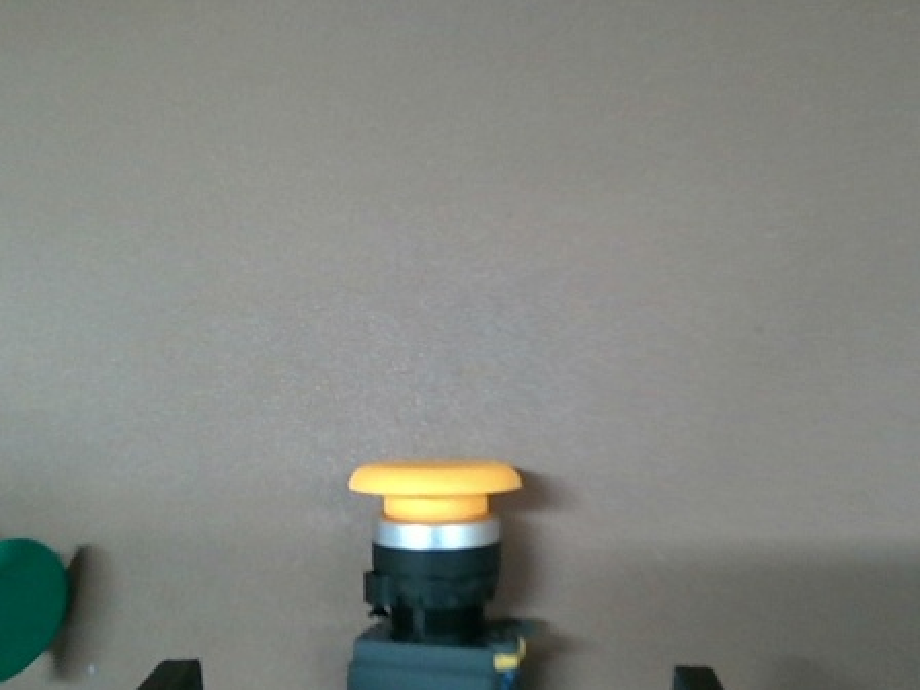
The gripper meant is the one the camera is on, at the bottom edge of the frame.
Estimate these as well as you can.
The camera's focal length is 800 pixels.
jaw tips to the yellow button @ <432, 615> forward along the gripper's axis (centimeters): 1
